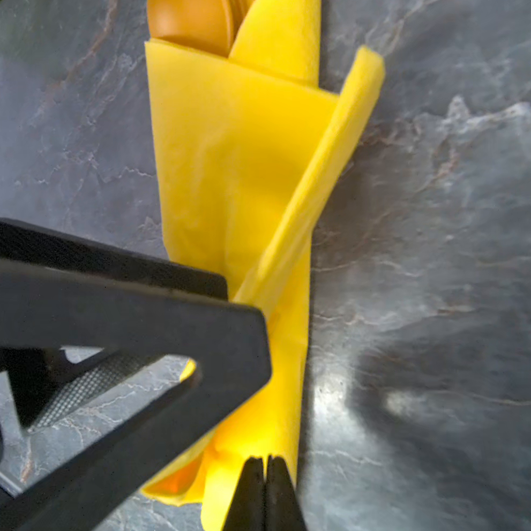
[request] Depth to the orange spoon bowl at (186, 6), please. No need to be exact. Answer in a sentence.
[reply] The distance between the lens and the orange spoon bowl at (186, 6) is 12 cm.
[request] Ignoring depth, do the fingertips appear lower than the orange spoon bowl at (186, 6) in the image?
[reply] Yes.
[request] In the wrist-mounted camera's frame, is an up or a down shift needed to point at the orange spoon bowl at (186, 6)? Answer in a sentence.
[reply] Pointing the TCP at the orange spoon bowl at (186, 6) means moving it in the image up.
